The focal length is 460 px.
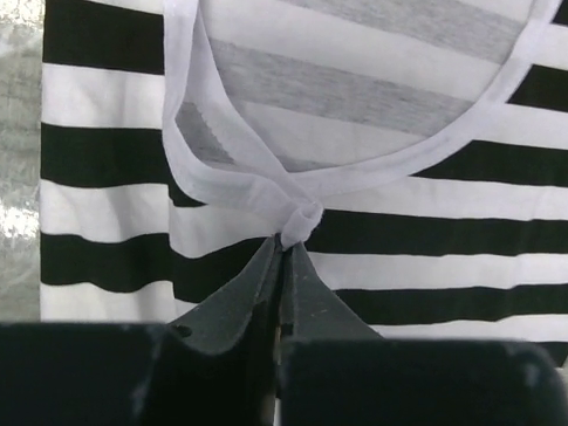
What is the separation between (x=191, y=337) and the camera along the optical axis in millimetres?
72

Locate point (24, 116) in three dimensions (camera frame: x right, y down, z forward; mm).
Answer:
(-87, -33, 155)

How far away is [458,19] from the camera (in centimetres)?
18.8

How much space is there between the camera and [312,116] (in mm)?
184

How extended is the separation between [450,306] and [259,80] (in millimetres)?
151

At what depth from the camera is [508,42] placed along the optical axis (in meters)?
0.199

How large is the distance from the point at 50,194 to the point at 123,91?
44 mm

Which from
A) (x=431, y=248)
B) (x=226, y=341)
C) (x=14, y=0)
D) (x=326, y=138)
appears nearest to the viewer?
(x=226, y=341)

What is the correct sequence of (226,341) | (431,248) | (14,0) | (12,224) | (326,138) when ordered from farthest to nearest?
(431,248) > (326,138) > (12,224) > (14,0) > (226,341)

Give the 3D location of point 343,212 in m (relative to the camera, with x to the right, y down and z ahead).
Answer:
(0.027, 0.000, 0.203)

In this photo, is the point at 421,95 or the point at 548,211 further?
the point at 548,211

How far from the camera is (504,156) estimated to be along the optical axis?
0.709 ft

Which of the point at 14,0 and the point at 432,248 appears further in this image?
the point at 432,248

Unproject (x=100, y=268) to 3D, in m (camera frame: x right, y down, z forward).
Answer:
(-0.069, 0.021, 0.175)

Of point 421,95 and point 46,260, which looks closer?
point 46,260

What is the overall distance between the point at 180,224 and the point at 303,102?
0.223 feet

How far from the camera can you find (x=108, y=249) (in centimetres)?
17.3

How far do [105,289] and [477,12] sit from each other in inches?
7.50

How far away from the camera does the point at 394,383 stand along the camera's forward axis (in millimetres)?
32

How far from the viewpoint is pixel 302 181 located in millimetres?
191

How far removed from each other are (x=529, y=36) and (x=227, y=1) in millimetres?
138

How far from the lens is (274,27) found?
0.169 meters

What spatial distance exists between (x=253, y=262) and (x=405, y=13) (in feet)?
0.414
